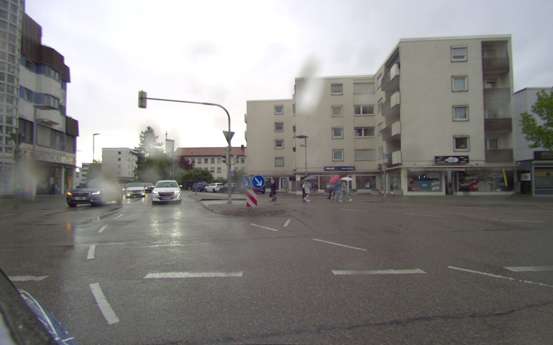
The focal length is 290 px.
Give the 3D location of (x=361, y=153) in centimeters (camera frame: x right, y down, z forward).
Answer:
(1115, -226, 3596)

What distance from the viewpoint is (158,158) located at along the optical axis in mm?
65703

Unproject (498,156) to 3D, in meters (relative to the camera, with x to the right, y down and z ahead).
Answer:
(20.54, -1.35, 26.02)

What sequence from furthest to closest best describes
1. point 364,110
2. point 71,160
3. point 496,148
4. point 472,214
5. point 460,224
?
point 364,110
point 71,160
point 496,148
point 472,214
point 460,224

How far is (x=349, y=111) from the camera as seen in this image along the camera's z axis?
1425 inches

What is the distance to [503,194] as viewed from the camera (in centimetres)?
2426

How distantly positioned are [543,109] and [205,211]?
86.0ft

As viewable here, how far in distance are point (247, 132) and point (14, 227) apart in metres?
39.1

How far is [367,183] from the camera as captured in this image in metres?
35.9

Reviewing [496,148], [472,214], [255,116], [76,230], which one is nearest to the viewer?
[76,230]

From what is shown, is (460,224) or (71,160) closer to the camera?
(460,224)

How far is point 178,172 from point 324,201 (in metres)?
53.2

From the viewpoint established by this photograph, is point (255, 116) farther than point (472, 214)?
Yes

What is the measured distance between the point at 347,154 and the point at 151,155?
165 feet

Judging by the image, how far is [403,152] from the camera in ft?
88.0

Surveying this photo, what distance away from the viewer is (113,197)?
58.6ft

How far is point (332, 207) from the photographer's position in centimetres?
1401

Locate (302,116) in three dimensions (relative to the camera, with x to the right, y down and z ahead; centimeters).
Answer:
(389, -684, 3672)

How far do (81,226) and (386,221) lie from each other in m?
9.38

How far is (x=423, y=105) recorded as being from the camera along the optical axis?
1053 inches

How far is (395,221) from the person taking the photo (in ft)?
30.9

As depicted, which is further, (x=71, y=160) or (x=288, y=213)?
(x=71, y=160)

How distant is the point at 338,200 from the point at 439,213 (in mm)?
6962
